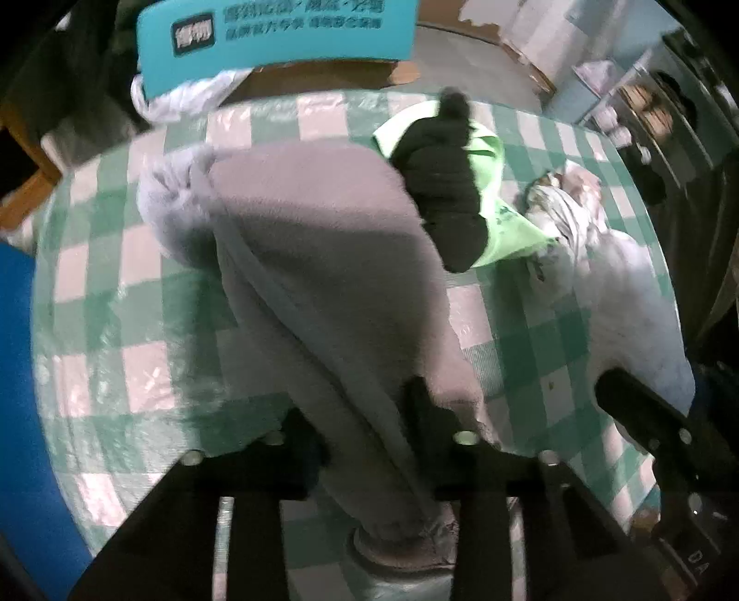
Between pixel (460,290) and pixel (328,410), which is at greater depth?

Pixel (460,290).

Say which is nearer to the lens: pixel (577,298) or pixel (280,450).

Pixel (280,450).

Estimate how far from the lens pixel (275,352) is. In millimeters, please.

90 mm.

